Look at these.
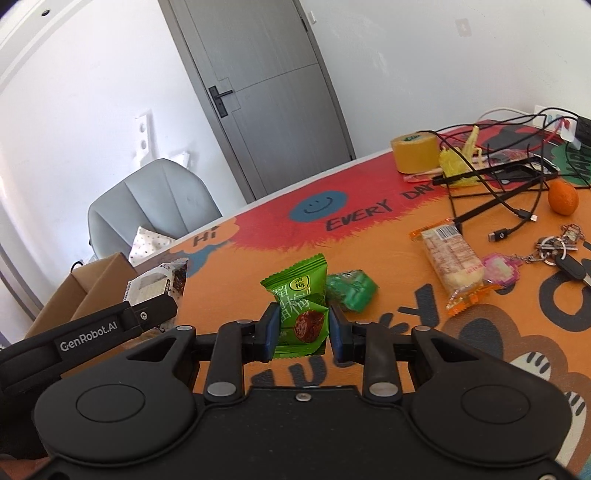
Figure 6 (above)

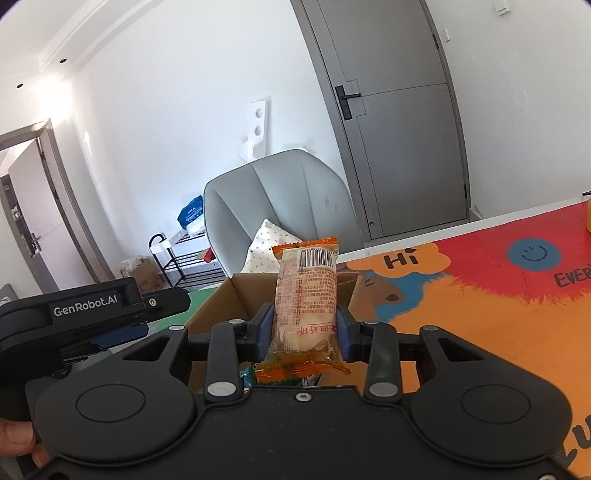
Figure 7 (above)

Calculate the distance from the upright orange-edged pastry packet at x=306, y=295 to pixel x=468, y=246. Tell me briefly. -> About 357 millimeters, straight-line.
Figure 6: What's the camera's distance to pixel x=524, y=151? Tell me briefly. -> Around 307 millimeters.
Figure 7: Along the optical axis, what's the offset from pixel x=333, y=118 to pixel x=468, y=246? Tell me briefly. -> Roughly -1234 millimeters.
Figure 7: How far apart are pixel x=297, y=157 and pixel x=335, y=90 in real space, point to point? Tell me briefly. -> About 957 millimeters, straight-line.
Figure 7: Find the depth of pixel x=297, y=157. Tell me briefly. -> Close to 884 millimeters.
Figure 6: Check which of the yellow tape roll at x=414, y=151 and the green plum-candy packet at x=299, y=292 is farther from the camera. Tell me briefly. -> I'd go with the yellow tape roll.
